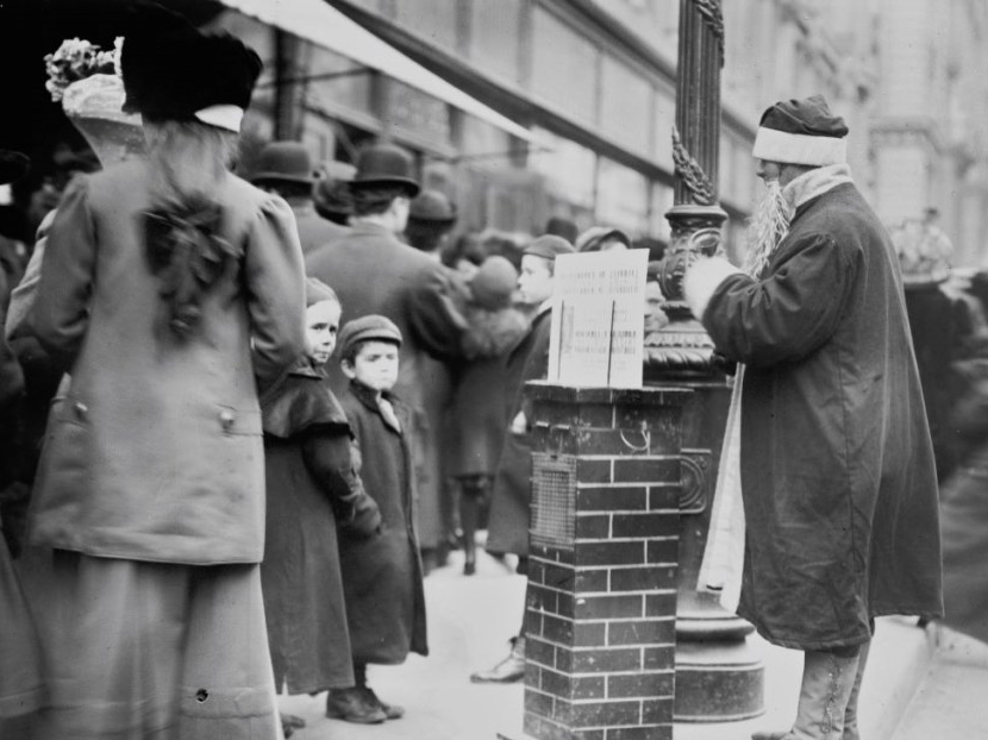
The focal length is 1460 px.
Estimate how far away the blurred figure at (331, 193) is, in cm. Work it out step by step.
Opposite edges: (334, 161), (331, 222)
True size ≈ 32.0 cm
Size in the image = √((334 - 331)² + (222 - 161)²) = 61 px
Depth = focal length × true size / size in the image = 1460 × 32.0 / 61 = 765.9 cm
